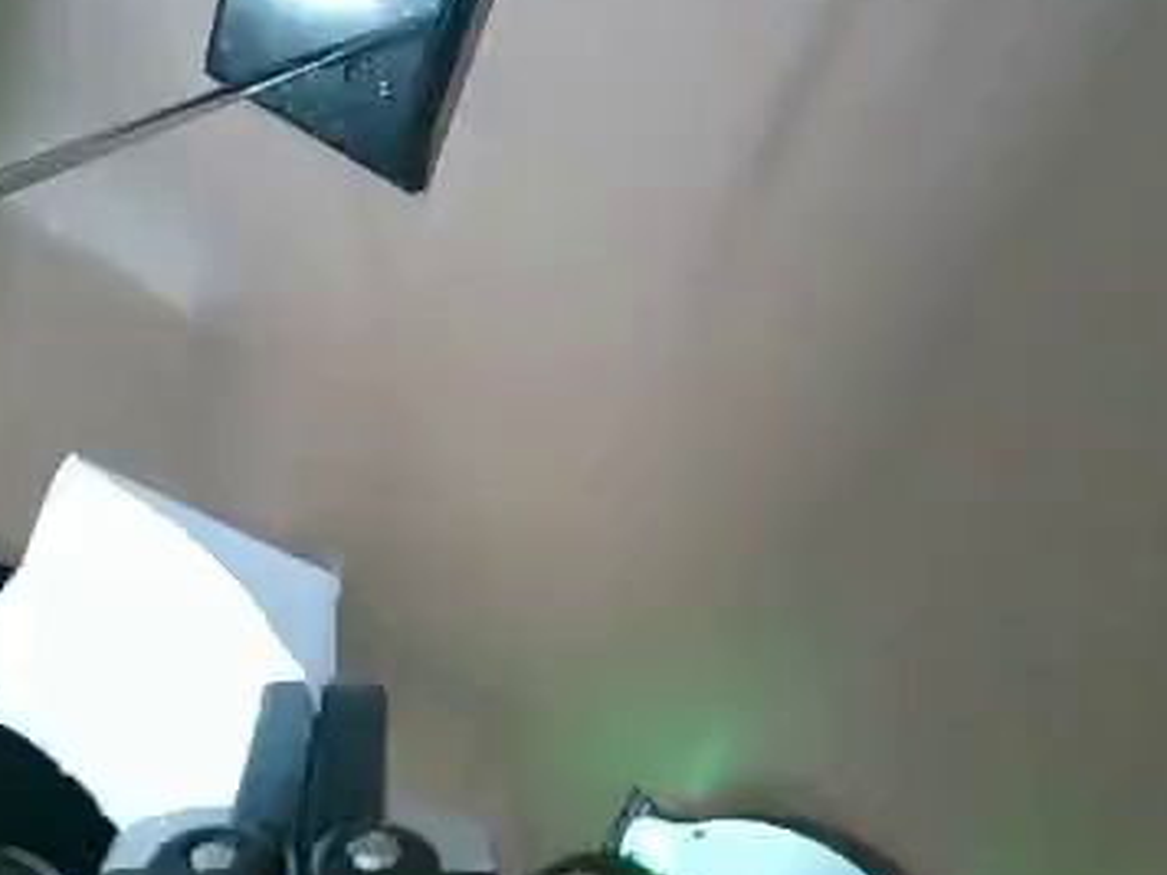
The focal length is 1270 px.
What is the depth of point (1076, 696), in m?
0.553
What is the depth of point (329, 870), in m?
0.106
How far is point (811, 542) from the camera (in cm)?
59.0
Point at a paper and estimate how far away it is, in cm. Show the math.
Pixel: (129, 650)
Opposite edges: (71, 776), (225, 524)
Apparent span = sqrt((225 - 71)^2 + (776 - 524)^2) = 295 px
Actual span ≈ 4.3 cm
Distance from the camera = focal length * actual span / apparent span = 1270 * 4.3 / 295 = 18.5 cm
